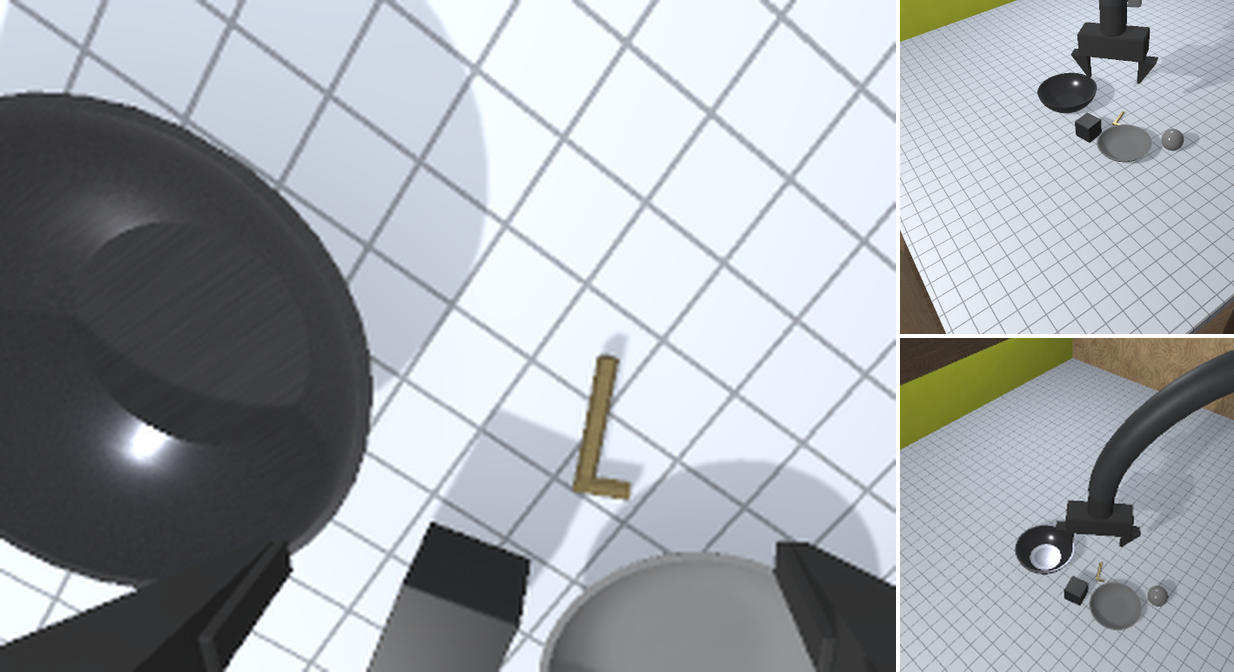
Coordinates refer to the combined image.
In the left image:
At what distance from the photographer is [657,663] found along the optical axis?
0.215 metres

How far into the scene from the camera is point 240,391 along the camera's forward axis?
0.724ft

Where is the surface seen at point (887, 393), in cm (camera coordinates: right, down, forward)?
(13.4, 1.8, 18.1)

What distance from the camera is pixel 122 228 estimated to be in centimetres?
21.5

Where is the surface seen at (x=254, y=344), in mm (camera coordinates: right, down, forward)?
(-54, 5, 216)

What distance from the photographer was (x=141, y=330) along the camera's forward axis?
222 mm

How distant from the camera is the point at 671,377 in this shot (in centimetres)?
19.5

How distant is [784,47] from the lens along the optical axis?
0.169 m

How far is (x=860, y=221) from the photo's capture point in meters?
0.173

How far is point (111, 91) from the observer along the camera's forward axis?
211 millimetres
